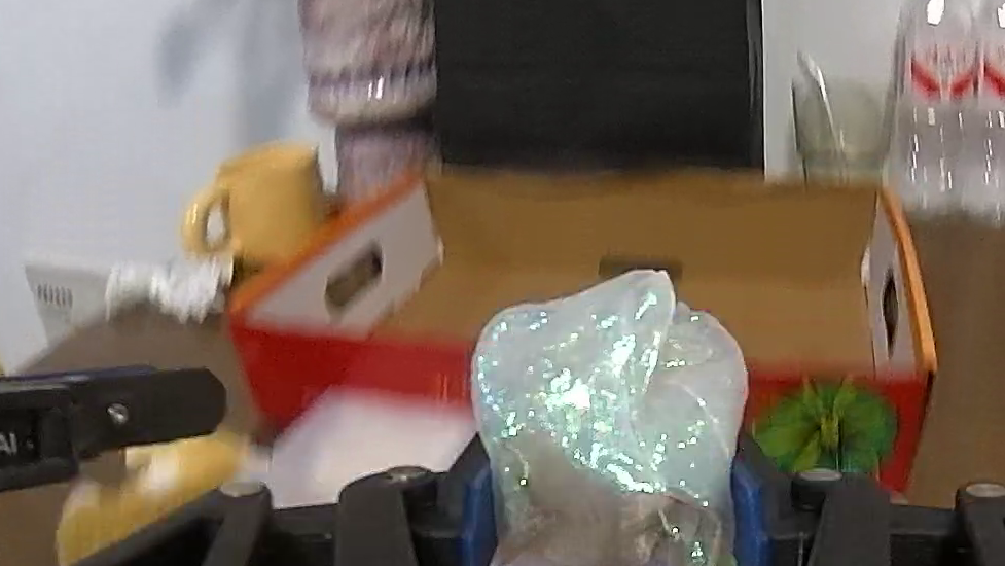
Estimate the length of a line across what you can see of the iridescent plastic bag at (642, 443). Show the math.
Real size ≈ 4.2 cm
Opposite edges: (478, 429), (733, 452)
Size in the image = √((733 - 478)² + (452 - 429)²) = 256 px
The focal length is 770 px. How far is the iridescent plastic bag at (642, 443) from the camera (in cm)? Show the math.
Depth = focal length · real size / size in the image = 770 · 4.2 / 256 = 12.6 cm
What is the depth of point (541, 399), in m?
0.125
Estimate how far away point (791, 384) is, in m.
0.286
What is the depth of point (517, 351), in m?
0.133
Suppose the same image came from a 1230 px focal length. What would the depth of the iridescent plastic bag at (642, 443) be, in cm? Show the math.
Depth = focal length · real size / size in the image = 1230 · 4.2 / 256 = 20.2 cm
